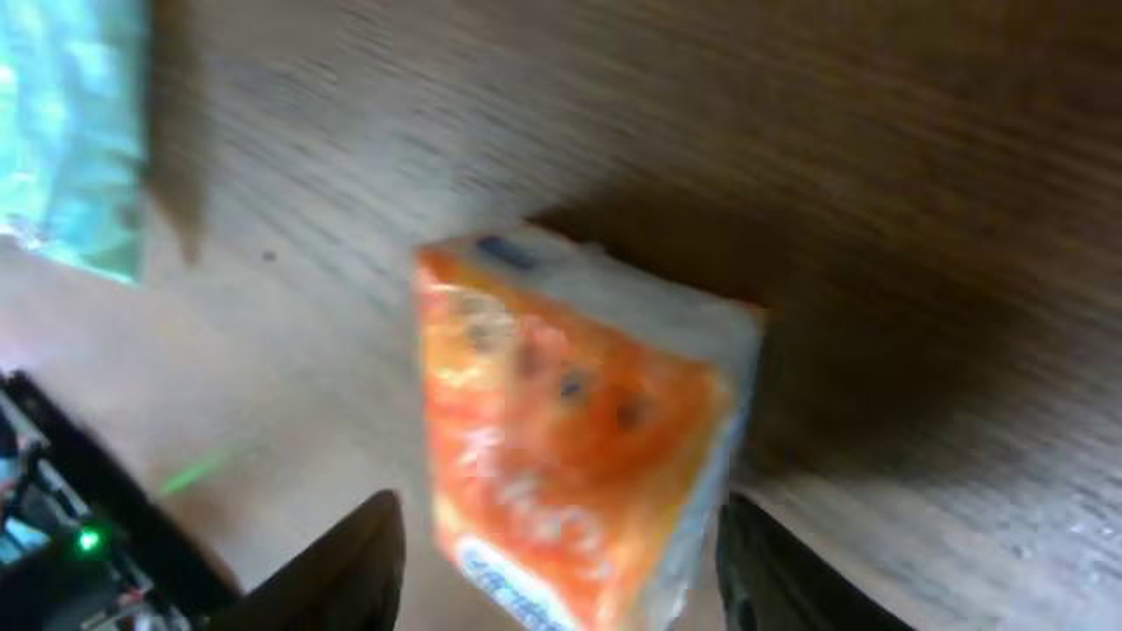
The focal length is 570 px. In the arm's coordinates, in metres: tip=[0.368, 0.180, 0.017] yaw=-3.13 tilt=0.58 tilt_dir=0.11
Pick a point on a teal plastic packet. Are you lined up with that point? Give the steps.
Teal plastic packet: at (76, 41)
Where the gripper would land: (554, 523)
Offset right in the picture: about -0.137 m
Offset up in the picture: about 0.070 m
Picture right, in the arm's axes = (cos(yaw), sin(yaw)) = (cos(-3.13), sin(-3.13)) = (-1.000, -0.012)
Picture up, in the arm's axes = (-sin(yaw), cos(yaw)) = (0.012, -1.000)
Move = offset right * picture right + offset up * picture up = -0.137 * (-1.000, -0.012) + 0.070 * (0.012, -1.000) = (0.138, -0.068) m
Target = tip + move = (0.368, 0.180) + (0.138, -0.068) = (0.506, 0.112) m
Distance to move = sqrt(0.138^2 + (-0.068)^2) = 0.154 m
Lined up (within 0.02 m)? 0.154 >= 0.02, so no
